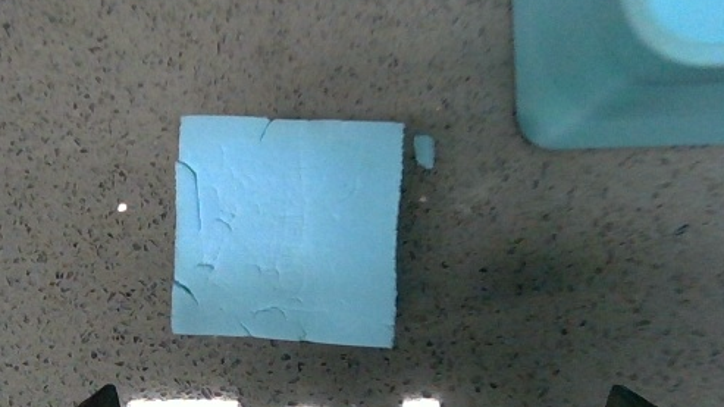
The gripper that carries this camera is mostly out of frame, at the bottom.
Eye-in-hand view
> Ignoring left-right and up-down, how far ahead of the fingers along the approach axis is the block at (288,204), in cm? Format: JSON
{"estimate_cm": 6.4}
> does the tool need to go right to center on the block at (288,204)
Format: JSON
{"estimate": false}
